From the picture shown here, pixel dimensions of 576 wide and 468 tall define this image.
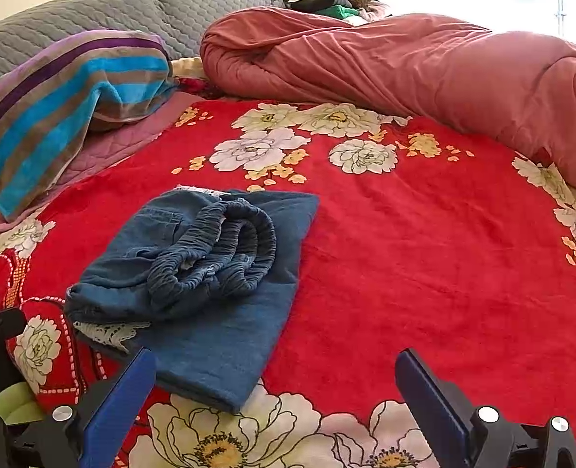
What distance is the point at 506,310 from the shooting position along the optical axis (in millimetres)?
204

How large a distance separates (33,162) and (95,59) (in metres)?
0.281

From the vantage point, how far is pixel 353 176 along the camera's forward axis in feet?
1.306

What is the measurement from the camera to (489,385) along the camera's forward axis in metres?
0.158

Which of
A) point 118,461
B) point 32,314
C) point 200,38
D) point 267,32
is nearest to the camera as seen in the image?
point 118,461

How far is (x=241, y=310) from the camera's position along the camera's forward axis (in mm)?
218

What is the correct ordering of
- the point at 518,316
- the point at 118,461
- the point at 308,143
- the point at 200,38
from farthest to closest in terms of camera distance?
1. the point at 200,38
2. the point at 308,143
3. the point at 518,316
4. the point at 118,461

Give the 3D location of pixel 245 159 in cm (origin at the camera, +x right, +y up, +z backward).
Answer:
(-6.6, 11.9, -46.0)

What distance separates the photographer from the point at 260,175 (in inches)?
16.21

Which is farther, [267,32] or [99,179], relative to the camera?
[267,32]

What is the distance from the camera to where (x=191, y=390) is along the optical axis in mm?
166

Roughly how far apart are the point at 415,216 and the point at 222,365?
0.261 m

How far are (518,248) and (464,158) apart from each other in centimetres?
21.3

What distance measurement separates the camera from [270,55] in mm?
726

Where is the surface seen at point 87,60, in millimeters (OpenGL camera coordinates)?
(-456, 426, -493)

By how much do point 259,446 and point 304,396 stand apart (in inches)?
1.76

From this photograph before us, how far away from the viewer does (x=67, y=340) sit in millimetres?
215

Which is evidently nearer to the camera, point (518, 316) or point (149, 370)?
point (149, 370)

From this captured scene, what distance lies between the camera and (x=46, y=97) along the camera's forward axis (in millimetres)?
452

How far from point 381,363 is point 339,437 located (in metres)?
0.062

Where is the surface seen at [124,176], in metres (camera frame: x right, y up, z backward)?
(-0.293, 0.111, -0.477)

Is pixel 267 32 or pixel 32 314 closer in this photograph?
pixel 32 314

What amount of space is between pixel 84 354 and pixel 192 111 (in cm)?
66.7
